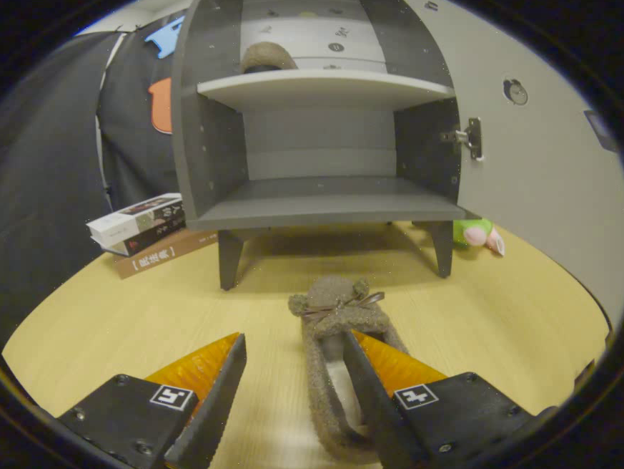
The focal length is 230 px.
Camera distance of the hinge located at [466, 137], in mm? 212 millimetres
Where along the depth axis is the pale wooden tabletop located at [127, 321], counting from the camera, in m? 0.235 metres
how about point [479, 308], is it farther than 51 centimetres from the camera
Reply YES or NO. NO
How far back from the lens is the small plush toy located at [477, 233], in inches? 12.8 inches
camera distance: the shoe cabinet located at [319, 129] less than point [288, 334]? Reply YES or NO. NO
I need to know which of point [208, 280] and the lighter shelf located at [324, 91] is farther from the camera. point [208, 280]
